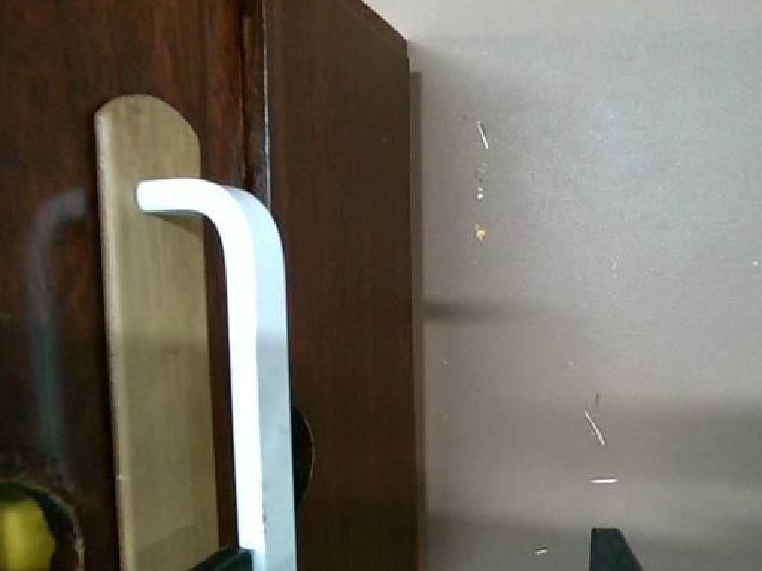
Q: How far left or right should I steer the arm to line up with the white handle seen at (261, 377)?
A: 1.3 inches left
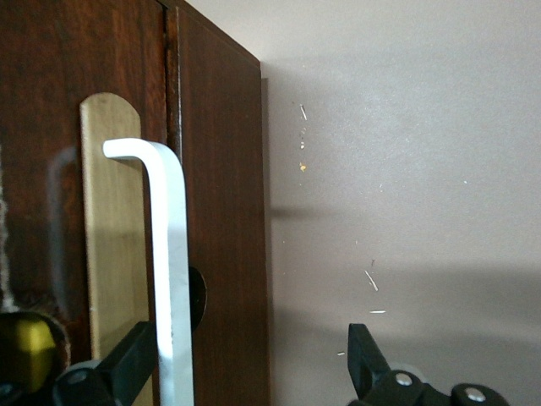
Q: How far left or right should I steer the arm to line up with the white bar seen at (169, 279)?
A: 1.2 inches left
